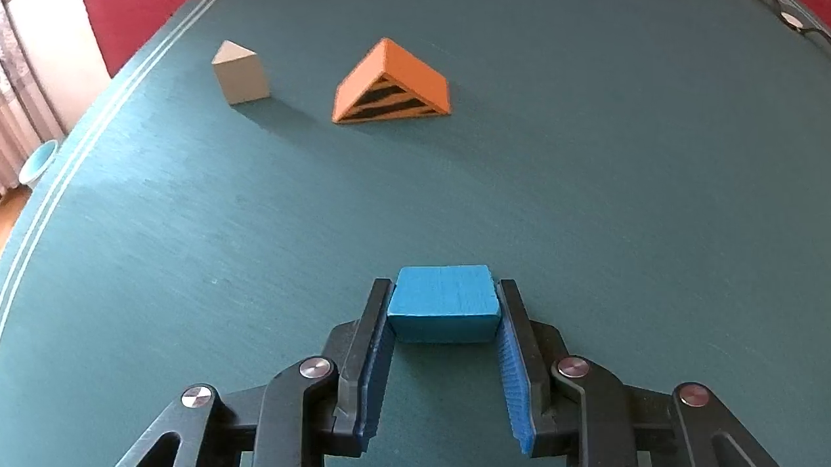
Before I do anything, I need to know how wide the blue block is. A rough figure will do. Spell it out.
twenty-nine millimetres
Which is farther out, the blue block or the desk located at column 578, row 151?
the desk
